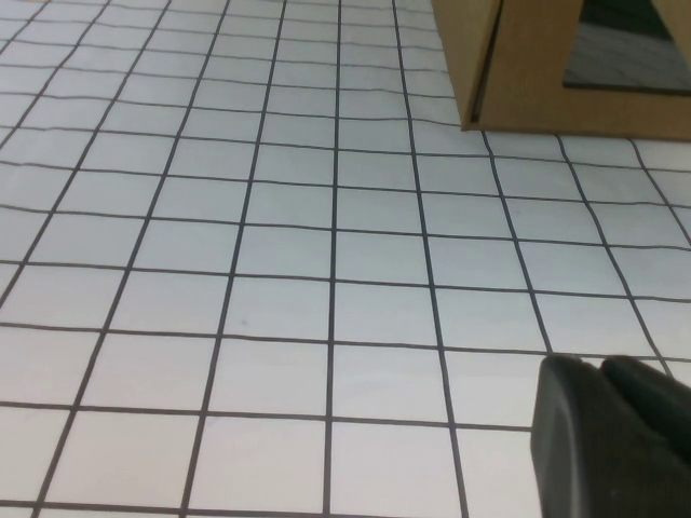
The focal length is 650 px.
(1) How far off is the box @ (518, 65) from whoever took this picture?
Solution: 14.4 inches
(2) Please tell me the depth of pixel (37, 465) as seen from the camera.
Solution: 8.6 inches
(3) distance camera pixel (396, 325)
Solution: 10.8 inches
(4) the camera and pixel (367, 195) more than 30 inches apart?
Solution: No
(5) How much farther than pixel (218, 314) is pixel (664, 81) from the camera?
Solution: 4.2 inches
